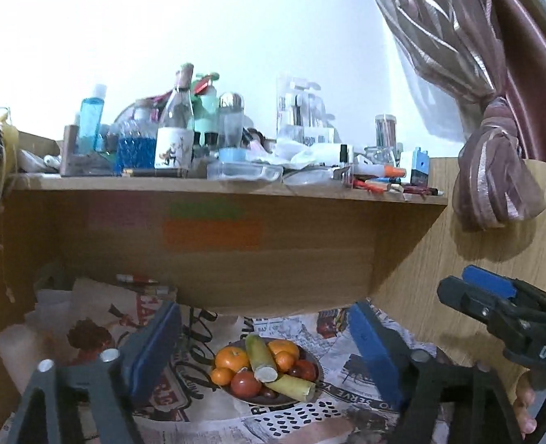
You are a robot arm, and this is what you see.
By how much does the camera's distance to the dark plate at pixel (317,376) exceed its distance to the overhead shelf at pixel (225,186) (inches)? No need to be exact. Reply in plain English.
Close to 3 inches.
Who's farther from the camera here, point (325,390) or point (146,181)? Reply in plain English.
Point (325,390), by depth.
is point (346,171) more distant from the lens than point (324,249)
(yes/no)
no
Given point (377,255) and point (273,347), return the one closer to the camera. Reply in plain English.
It looks like point (273,347) is nearer.
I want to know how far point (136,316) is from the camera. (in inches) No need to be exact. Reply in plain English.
Approximately 14 inches.
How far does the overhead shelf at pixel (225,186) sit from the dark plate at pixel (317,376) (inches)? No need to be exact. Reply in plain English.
That's roughly 13 inches.
